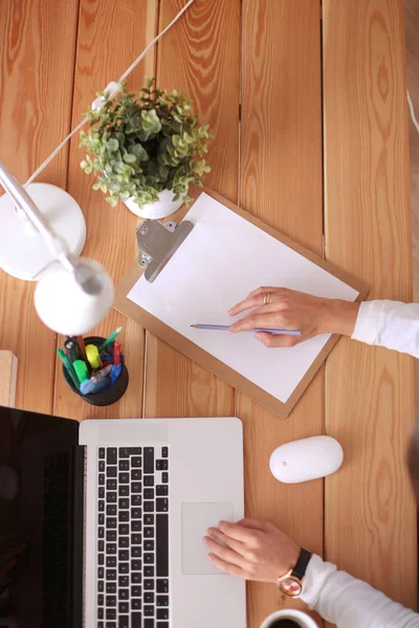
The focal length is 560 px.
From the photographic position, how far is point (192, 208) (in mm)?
943

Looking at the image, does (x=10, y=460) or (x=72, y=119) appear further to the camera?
(x=72, y=119)

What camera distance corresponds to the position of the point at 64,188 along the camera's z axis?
0.96m

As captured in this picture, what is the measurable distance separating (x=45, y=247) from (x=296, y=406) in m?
0.46

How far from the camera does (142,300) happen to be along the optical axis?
0.92m

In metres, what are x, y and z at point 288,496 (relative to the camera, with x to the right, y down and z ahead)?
(0.12, 0.28, 0.87)

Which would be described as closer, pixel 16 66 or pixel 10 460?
pixel 10 460

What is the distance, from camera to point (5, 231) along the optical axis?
0.86 meters

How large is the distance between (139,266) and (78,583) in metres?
0.48

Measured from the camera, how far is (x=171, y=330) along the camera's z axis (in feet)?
2.98

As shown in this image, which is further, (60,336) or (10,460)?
(60,336)

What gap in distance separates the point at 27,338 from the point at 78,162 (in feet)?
1.02

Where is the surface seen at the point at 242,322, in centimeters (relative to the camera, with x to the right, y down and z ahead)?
(5, 1, 88)

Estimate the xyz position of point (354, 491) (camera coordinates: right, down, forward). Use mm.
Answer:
(225, 275, 872)

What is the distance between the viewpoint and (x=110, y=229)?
0.94 metres

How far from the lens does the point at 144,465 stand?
0.87 m

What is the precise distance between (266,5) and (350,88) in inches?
8.5

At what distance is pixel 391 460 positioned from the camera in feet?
2.88

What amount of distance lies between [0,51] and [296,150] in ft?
1.80

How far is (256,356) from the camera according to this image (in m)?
0.90

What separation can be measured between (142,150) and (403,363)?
0.53 m
